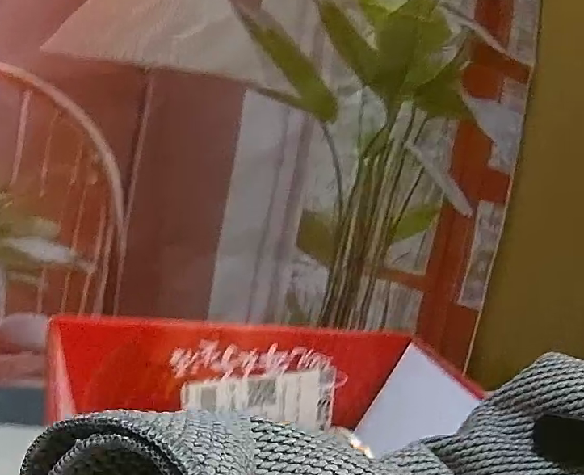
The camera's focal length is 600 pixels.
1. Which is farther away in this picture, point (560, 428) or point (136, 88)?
point (136, 88)
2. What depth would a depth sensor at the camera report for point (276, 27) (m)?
0.660 m
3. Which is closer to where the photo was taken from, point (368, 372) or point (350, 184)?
point (368, 372)
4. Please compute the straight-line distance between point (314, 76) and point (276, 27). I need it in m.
0.072 m
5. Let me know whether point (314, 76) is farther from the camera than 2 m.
nope
